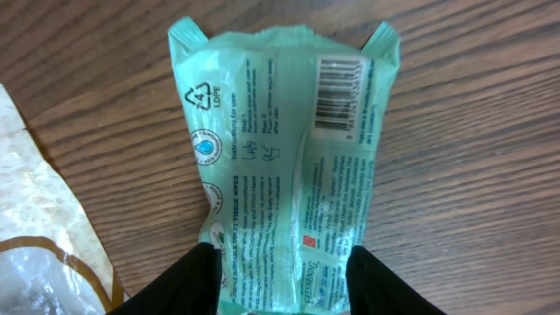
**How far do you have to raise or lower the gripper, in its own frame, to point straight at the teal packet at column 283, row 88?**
51 mm up

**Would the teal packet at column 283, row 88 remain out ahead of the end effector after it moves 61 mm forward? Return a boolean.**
false

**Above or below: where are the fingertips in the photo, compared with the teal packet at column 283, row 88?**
below

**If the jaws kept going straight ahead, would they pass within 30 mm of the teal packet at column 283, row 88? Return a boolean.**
false

